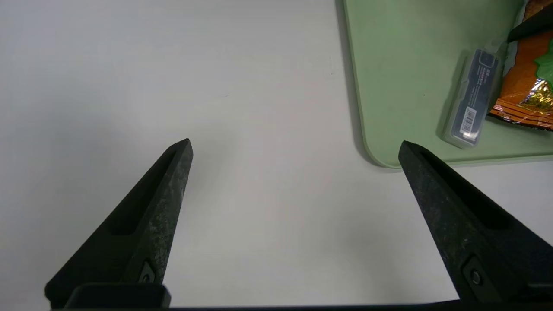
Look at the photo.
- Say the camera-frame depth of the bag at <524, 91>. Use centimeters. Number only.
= 30.4
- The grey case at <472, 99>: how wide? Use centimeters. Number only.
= 3.8
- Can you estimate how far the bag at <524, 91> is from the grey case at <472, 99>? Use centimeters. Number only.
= 4.9
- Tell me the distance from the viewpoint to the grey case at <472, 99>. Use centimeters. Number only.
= 31.9
